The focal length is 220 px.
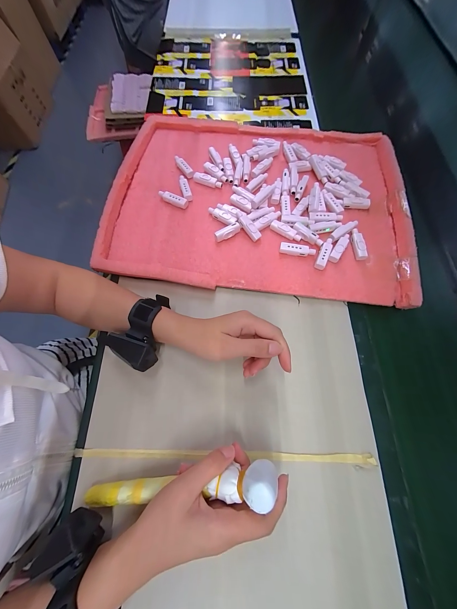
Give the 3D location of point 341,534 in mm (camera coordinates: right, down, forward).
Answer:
(129, 264, 232)

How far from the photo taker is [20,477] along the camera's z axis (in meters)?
0.173

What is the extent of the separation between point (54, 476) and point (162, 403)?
0.141 meters

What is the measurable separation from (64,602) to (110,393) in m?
0.181

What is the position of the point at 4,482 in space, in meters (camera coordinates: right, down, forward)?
(-0.175, 0.140, 0.160)

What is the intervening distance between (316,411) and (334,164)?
17.41 inches

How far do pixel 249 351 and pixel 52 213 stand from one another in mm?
1903

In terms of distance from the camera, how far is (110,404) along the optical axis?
287 mm

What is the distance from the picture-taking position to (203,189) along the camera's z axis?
418 mm

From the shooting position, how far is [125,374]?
0.303 m

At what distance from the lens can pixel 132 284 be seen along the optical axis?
35.8 centimetres

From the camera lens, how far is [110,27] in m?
1.796

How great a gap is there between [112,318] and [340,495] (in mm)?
361

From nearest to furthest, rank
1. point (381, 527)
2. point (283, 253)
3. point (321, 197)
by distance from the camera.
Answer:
point (381, 527) < point (283, 253) < point (321, 197)

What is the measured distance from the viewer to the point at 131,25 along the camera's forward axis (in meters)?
1.096

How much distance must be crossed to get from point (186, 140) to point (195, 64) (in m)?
0.312

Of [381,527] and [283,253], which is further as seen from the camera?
[283,253]

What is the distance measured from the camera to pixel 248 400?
0.959 ft

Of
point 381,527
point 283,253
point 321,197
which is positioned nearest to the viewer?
point 381,527

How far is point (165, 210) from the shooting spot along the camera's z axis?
0.403 metres

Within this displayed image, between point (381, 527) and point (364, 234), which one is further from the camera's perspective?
point (364, 234)

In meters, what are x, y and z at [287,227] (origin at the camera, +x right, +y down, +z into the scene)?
(0.098, -0.126, 0.367)
